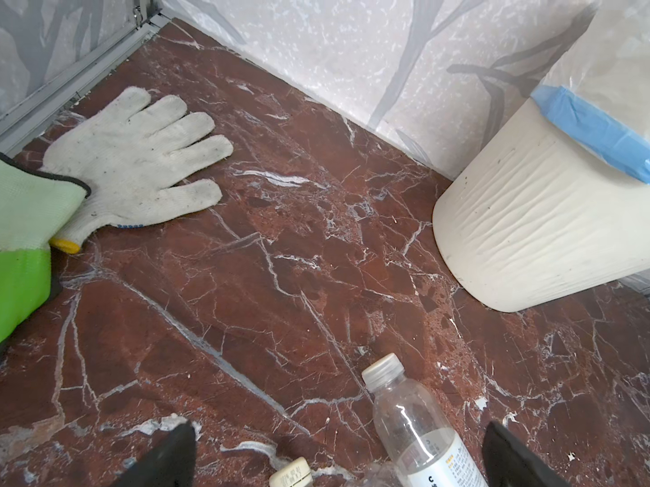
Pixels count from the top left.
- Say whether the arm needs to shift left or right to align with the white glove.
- left
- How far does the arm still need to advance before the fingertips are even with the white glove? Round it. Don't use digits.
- twenty-seven centimetres
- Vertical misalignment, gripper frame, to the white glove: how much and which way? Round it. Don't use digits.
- up by five centimetres
